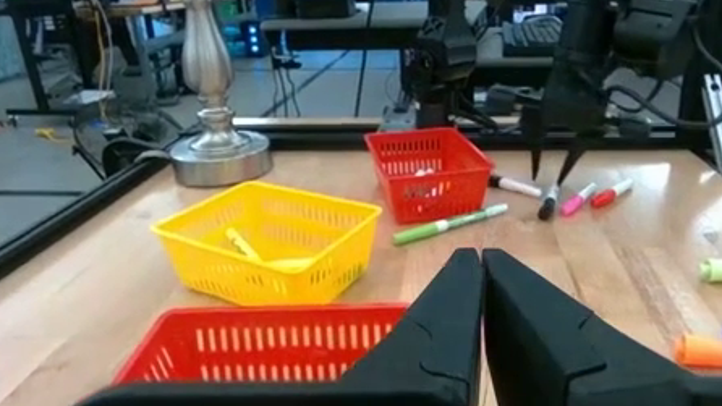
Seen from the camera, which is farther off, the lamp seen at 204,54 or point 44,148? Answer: point 44,148
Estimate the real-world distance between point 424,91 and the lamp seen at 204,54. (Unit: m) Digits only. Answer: 0.28
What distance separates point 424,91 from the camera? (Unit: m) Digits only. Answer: 0.71
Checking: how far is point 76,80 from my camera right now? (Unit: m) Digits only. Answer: 4.00
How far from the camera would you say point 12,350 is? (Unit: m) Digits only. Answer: 0.40
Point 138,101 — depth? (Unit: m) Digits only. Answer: 3.69
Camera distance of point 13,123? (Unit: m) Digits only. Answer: 3.97
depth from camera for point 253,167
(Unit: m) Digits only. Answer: 0.68
